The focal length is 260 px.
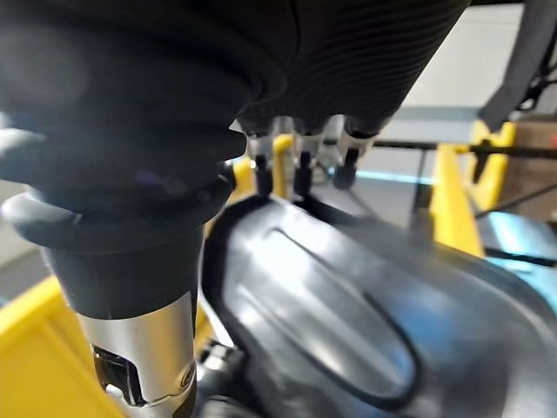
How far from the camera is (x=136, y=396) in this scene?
0.081m

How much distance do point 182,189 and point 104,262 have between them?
1.01 inches

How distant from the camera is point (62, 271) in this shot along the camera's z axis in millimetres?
65

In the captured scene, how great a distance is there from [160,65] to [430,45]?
64 mm

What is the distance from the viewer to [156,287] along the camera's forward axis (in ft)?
0.236

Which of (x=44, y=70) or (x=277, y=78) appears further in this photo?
(x=277, y=78)

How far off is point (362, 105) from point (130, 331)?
3.78 inches

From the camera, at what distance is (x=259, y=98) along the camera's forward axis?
69 millimetres

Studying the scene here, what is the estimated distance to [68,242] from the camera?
0.184 ft

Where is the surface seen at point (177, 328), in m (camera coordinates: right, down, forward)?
(-0.030, 0.034, 0.083)

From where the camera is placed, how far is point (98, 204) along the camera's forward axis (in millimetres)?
57

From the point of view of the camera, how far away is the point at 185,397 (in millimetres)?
93

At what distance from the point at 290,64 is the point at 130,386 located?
0.333 ft

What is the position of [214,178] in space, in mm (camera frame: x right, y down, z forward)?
(-15, -11, 69)

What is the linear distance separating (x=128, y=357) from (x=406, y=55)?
112mm

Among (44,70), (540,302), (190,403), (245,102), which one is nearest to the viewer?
(44,70)

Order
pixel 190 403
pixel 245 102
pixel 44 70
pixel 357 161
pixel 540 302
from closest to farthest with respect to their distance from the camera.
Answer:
pixel 44 70
pixel 245 102
pixel 190 403
pixel 357 161
pixel 540 302

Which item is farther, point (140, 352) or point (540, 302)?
point (540, 302)

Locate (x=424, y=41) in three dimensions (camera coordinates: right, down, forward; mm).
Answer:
(37, -44, 63)

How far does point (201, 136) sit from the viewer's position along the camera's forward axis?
59 millimetres

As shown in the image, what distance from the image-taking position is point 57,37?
4.0 centimetres

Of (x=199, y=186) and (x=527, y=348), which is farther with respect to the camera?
(x=527, y=348)

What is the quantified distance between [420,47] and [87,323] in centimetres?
11.5
